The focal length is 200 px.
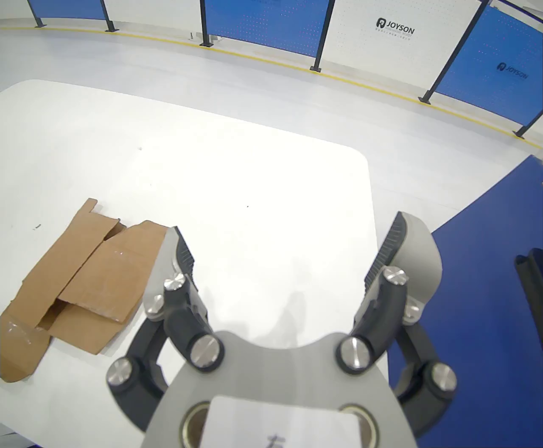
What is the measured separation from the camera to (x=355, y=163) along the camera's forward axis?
1.720 ft

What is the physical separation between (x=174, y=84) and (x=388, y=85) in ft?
7.274

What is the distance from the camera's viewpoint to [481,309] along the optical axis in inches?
8.76

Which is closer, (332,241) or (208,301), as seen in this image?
(208,301)

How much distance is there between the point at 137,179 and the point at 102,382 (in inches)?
11.51

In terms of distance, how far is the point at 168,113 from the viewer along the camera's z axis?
500mm

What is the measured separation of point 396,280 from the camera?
74 mm

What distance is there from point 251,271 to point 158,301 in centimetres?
21.5

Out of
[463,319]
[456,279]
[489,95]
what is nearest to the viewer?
[463,319]

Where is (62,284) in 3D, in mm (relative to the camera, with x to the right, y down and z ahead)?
(-254, 91, 217)

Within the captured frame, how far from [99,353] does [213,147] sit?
39.0 centimetres

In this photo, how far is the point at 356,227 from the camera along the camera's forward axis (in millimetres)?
382

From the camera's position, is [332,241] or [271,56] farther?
[271,56]

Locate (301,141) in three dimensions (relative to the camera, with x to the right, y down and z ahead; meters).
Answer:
(0.067, -0.176, 0.534)

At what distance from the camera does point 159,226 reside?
0.982 ft

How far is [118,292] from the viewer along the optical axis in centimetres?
23.1

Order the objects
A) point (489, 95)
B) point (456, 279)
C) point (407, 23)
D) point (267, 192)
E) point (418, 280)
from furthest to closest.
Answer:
point (489, 95) → point (407, 23) → point (267, 192) → point (456, 279) → point (418, 280)

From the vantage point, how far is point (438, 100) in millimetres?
2217

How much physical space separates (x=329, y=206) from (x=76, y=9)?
3809mm

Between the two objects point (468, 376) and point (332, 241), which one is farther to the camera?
point (332, 241)

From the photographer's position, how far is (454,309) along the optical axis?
0.823 feet

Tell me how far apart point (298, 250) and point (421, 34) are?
2627 millimetres

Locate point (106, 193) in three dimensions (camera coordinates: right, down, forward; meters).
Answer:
(-0.279, -0.025, 0.318)
